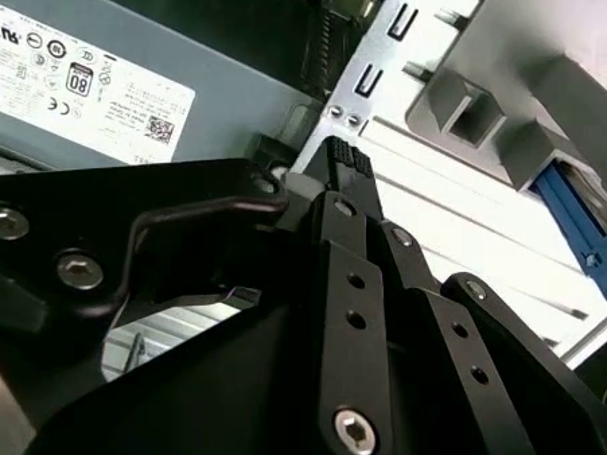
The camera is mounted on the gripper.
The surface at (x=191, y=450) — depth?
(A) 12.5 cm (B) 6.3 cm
B
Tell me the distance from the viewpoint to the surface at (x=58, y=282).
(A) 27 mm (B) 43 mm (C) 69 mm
C
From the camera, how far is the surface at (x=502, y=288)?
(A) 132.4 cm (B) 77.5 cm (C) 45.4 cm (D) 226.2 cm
C
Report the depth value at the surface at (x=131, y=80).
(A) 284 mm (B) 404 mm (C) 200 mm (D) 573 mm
C
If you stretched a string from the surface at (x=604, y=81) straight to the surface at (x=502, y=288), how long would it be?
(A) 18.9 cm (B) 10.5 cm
A
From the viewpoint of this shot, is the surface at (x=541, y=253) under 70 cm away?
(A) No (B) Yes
B
